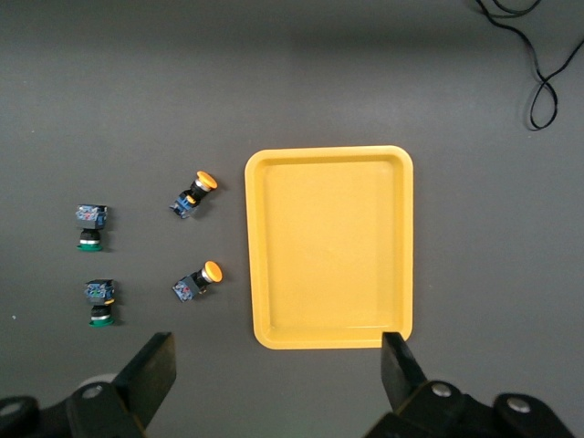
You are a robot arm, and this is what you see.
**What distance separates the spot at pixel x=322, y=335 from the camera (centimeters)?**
60.8 cm

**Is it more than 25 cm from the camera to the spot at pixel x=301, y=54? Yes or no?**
yes

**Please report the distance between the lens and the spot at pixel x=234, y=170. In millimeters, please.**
593 mm

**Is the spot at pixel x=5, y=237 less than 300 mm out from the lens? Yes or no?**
no

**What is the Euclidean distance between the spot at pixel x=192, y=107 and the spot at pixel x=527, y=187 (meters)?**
0.569 m

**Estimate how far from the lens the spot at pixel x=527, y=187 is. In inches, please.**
22.7 in

